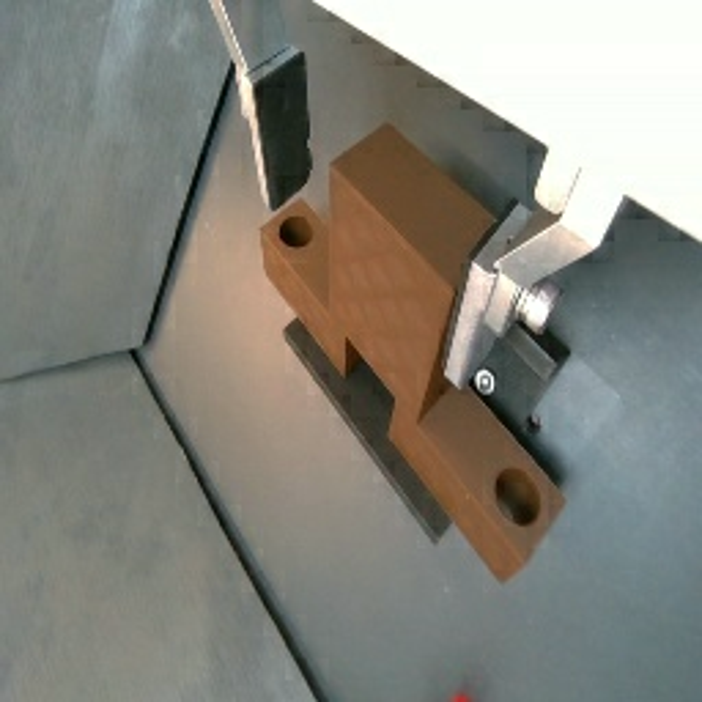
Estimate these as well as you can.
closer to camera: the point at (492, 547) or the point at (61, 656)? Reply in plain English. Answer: The point at (492, 547) is the nearer one.
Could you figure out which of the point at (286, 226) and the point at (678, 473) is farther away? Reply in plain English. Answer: My answer is the point at (286, 226).
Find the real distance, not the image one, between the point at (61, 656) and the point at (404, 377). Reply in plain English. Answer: ~11.7 inches
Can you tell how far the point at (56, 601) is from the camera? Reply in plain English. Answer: The point at (56, 601) sits about 12.4 inches away.
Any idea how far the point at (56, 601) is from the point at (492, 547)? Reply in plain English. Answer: 12.5 inches
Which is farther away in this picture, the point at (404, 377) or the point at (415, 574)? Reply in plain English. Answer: I'd go with the point at (415, 574).
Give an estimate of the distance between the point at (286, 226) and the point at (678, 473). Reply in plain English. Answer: roughly 8.2 inches
